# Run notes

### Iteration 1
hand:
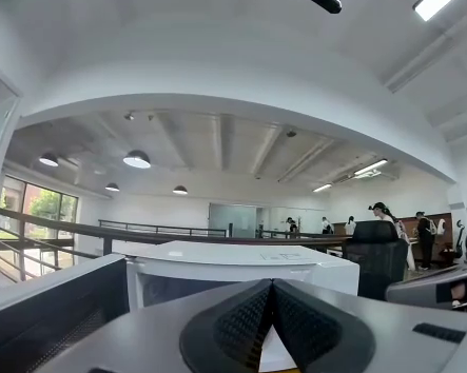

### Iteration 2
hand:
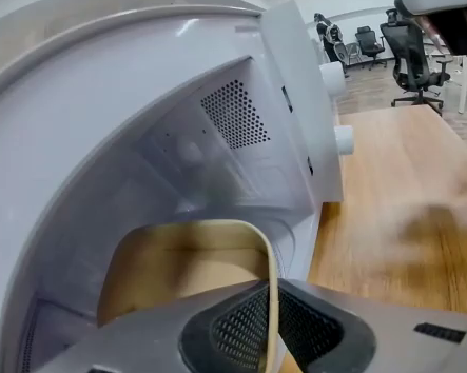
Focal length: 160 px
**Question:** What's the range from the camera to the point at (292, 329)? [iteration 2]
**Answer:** Approx. 0.06 m.

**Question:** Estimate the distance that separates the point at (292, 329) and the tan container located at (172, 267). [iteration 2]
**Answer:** Approx. 0.13 m.

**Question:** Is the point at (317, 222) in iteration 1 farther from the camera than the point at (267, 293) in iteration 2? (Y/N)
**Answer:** Y.

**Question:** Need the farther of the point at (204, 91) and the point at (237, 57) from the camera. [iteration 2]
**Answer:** The point at (204, 91).

